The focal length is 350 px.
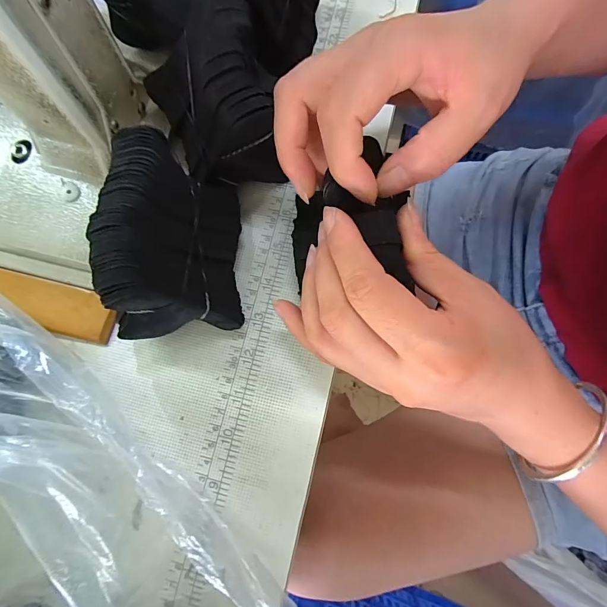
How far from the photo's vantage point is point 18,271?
23.8 centimetres

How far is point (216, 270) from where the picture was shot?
0.208m

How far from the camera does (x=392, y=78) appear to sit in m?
0.143

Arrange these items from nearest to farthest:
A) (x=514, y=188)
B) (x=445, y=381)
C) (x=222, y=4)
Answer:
(x=445, y=381) < (x=222, y=4) < (x=514, y=188)

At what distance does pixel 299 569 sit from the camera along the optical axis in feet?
1.020

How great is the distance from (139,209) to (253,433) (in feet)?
0.473

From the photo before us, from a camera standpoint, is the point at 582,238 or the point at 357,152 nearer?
the point at 357,152

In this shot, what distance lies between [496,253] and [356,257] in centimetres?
31.6

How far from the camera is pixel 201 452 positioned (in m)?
0.218

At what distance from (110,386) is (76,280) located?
7.6 centimetres

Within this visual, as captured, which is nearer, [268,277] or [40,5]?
[40,5]

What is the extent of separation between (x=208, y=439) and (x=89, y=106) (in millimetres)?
207

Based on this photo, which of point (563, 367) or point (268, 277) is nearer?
point (268, 277)

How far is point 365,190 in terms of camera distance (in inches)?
6.30

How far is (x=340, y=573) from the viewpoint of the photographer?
314 mm

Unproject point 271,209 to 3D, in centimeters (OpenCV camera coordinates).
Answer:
(-2.3, -6.6, 24.9)

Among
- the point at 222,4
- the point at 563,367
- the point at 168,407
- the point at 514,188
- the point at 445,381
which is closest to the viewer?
the point at 445,381

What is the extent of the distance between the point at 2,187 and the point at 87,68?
11.0 cm

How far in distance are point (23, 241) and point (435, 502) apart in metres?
0.382

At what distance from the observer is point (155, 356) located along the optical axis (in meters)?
0.233

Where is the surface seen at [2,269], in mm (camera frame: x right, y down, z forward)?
(-203, -23, 237)

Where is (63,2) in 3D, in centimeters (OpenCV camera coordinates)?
(-11.3, -14.1, 16.5)

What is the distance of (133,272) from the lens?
16.7 cm
